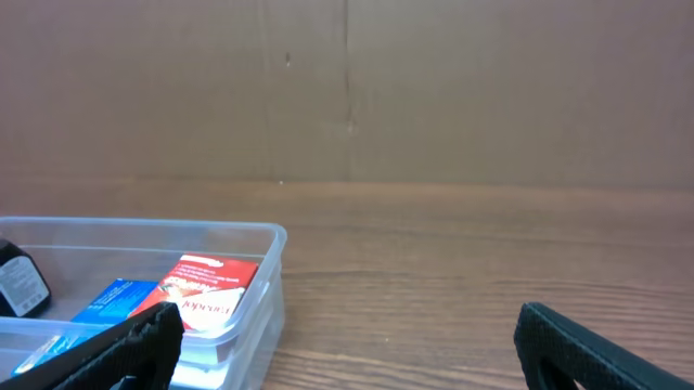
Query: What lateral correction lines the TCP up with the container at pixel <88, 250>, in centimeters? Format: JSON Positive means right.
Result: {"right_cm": -27.3}
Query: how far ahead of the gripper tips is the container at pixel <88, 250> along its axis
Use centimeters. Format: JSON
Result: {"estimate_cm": 23.8}
